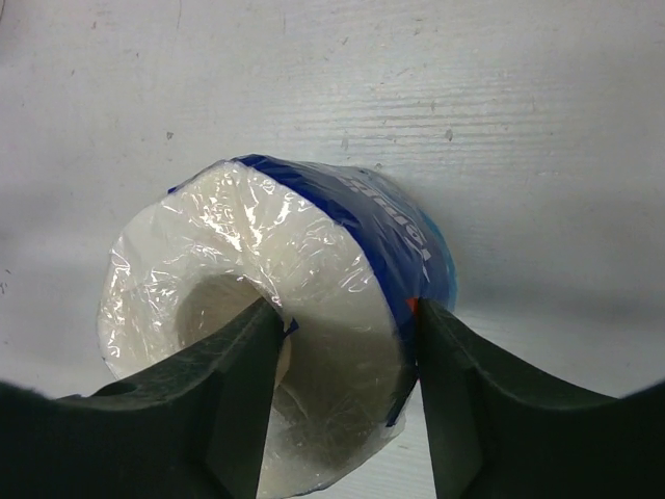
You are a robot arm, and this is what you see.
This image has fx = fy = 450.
A string stretched from point [454, 434] to the blue-wrapped roll at [262, 260] would measure 0.070 m.
A straight line from point [7, 259] to point [428, 104] would be 0.329 m long.
The camera is separated from the blue-wrapped roll at [262, 260] by 0.131 m.
In camera coordinates, point [303, 281] has a depth of 0.127 m.
Point [7, 259] appears at a camera distance of 0.349 m.
The range from the camera to point [141, 228] is 0.145 m.
From the lens, point [454, 434] is about 0.087 m away.
